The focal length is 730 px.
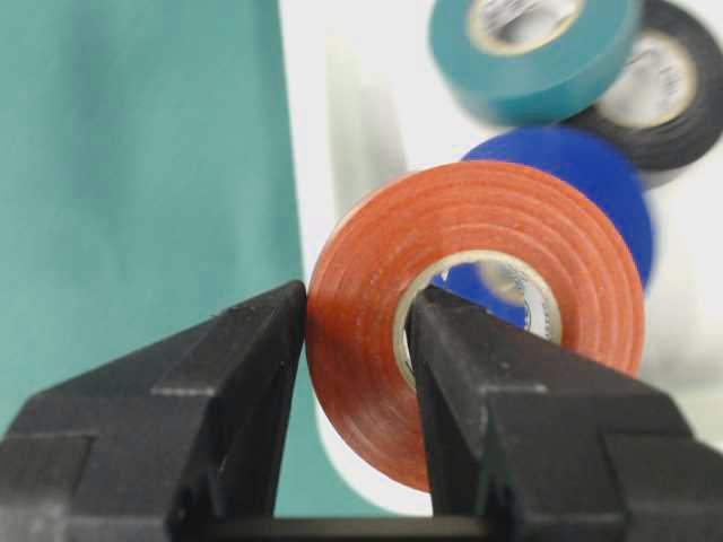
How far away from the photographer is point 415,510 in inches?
7.85

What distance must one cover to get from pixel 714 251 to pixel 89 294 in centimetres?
22.1

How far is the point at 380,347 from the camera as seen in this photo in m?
0.152

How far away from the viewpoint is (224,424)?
0.097 meters

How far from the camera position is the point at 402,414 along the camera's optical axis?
0.150m

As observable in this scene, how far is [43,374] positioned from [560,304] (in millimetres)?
179

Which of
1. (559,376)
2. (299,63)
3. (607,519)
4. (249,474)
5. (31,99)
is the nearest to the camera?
(607,519)

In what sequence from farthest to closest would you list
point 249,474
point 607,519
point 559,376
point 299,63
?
point 299,63 > point 249,474 > point 559,376 > point 607,519

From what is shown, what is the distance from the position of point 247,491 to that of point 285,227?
0.509 feet

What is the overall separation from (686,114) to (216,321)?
0.200 metres

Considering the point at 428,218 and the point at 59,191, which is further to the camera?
the point at 59,191

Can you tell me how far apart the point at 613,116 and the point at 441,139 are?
0.198 feet

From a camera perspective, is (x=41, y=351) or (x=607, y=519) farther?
(x=41, y=351)

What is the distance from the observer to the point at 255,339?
4.45 inches

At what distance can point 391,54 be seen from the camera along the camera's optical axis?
0.278 m

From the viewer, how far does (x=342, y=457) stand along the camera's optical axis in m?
0.203

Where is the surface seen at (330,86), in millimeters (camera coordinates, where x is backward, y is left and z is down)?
(-229, 8, -61)

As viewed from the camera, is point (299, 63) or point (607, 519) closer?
point (607, 519)

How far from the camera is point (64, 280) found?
0.844 feet

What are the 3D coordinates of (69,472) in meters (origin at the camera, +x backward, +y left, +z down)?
(-0.079, 0.031, 0.020)

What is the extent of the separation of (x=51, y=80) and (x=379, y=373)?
0.647ft

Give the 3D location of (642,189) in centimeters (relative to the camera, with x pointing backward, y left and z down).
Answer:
(-23.7, -9.2, -3.0)

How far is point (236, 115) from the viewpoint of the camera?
0.898ft
